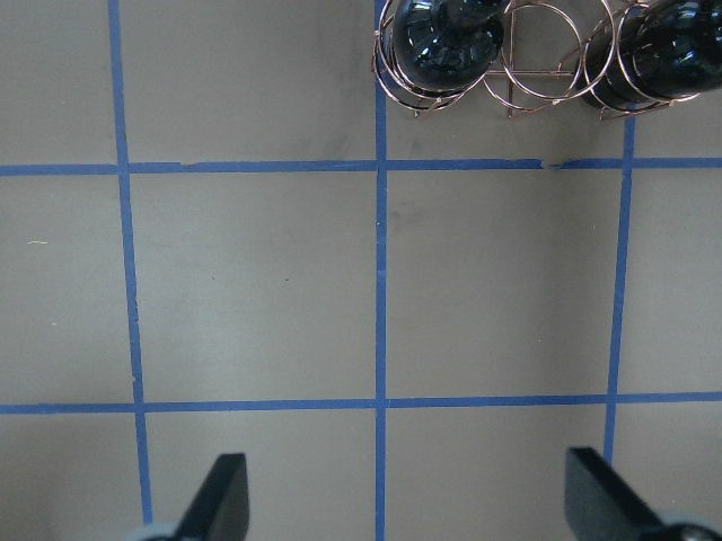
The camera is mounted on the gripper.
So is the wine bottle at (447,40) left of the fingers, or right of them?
right

